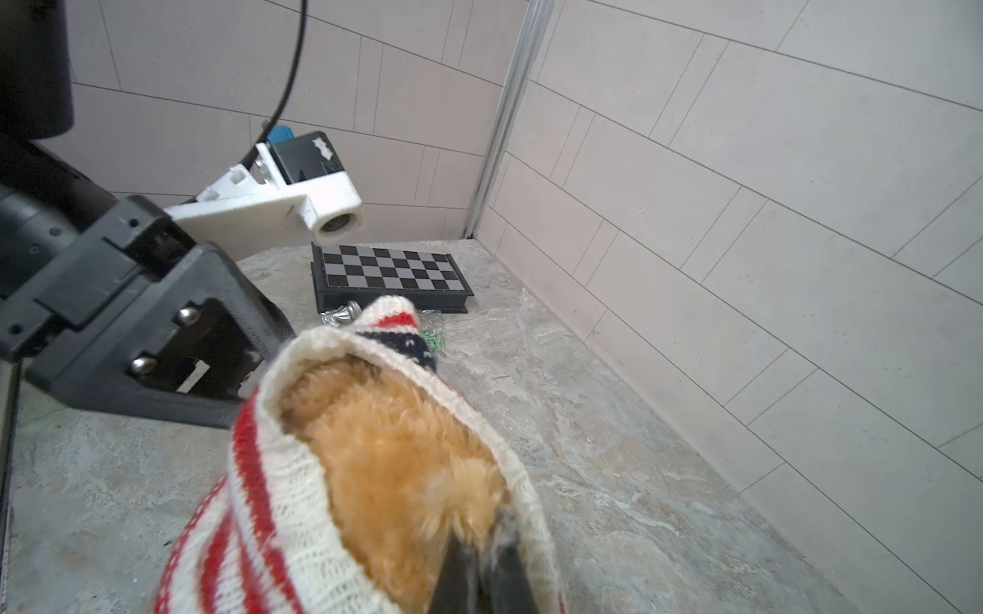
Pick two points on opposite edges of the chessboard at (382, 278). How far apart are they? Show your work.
Actual size ≈ 24.9 cm
Opposite edges: (313, 278), (464, 278)
Apparent size = 464 − 313 = 151 px
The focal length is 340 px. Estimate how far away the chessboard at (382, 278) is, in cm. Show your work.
Distance from the camera = focal length × actual size / apparent size = 340 × 24.9 / 151 = 56.1 cm
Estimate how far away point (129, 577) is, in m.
0.251
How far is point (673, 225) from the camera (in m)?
0.554
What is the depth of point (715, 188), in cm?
50.3
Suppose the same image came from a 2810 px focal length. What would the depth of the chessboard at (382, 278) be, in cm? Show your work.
Distance from the camera = focal length × actual size / apparent size = 2810 × 24.9 / 151 = 463.4 cm
